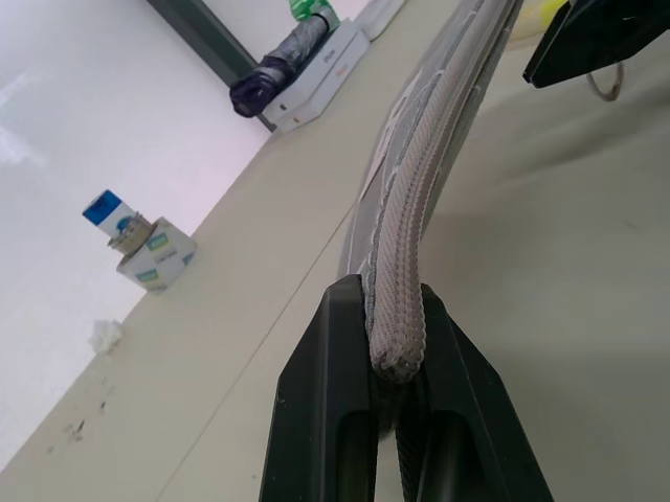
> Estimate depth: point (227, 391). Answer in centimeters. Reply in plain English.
The camera sees point (227, 391) at a depth of 27.4 cm.
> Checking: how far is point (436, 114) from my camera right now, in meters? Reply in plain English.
Relative to the camera, point (436, 114) sits at a depth of 0.085 m.
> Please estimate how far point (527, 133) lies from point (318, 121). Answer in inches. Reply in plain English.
The distance from point (527, 133) to point (318, 121) is 14.8 in.
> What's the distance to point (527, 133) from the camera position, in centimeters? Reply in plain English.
Seen from the camera, point (527, 133) lies at a depth of 21.7 cm.
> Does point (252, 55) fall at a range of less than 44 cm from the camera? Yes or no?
no
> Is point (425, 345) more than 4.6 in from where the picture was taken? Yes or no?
no
